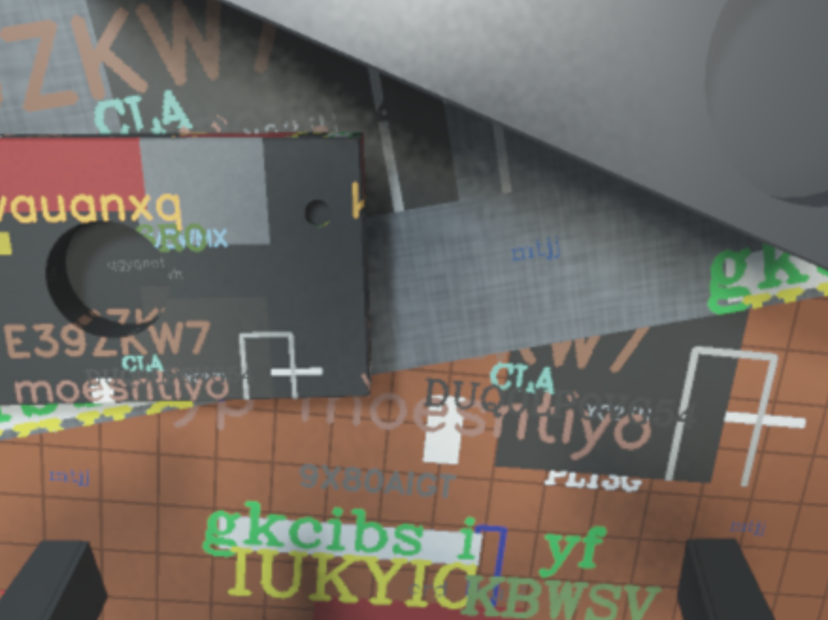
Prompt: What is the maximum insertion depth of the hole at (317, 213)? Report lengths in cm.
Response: About 0.3 cm.

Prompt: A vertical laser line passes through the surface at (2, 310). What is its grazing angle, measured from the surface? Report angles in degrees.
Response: About 90°.

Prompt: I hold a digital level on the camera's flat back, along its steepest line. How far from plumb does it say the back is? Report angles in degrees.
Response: About 76°.

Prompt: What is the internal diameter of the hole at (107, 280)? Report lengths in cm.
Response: About 2.3 cm.

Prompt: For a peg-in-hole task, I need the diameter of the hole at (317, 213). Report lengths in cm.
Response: About 0.5 cm.

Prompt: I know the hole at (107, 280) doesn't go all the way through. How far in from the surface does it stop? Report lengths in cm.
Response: About 1.1 cm.

